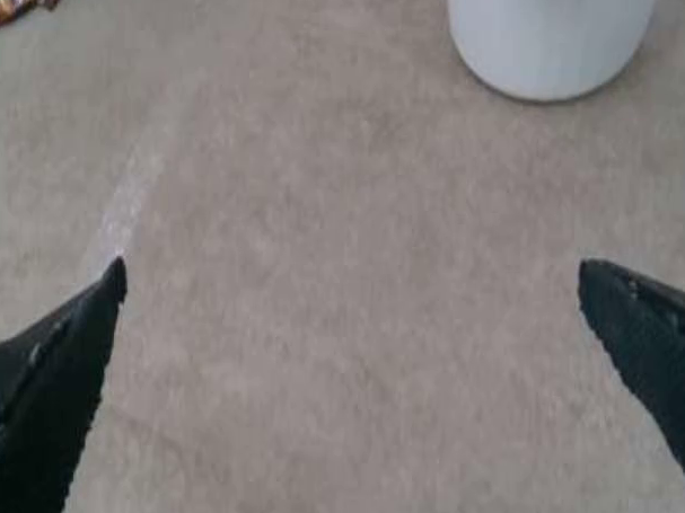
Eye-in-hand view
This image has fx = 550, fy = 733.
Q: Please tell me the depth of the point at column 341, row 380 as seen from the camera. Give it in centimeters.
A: 47.3 cm
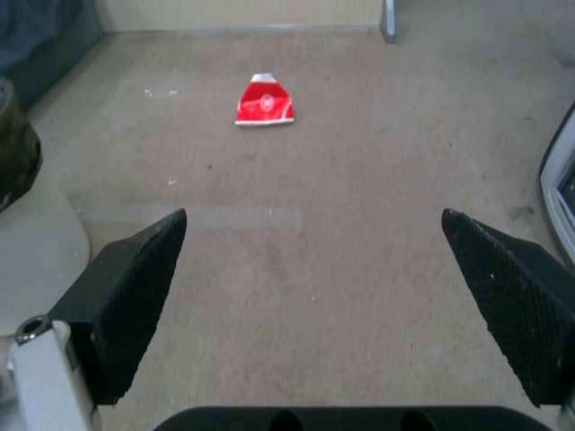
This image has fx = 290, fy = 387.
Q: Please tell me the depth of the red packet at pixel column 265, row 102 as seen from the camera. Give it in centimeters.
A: 82.1 cm
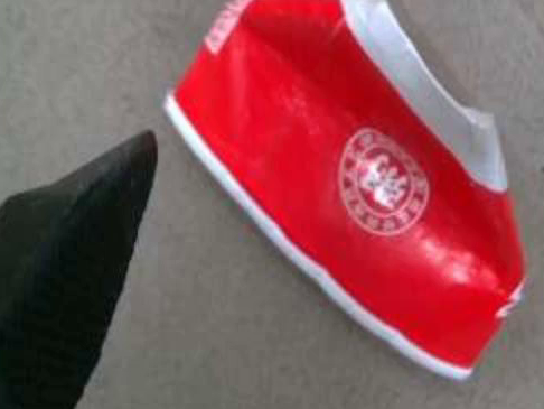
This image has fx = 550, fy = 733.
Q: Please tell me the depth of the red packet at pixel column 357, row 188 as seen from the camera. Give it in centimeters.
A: 24.3 cm
